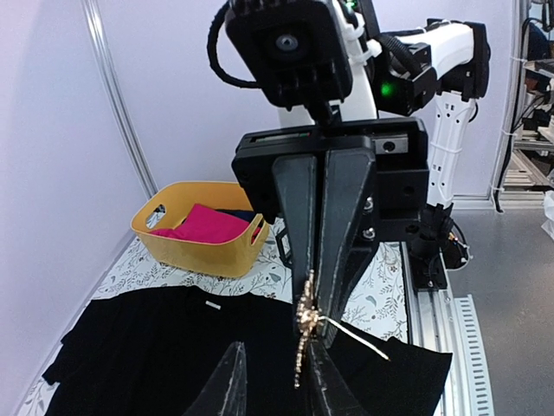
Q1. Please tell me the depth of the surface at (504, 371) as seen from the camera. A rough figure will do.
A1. 32 cm

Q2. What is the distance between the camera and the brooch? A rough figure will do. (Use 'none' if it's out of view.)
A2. 9 cm

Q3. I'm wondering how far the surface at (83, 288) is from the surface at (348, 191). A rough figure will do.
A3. 74 cm

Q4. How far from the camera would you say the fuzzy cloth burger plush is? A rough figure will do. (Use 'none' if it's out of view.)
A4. none

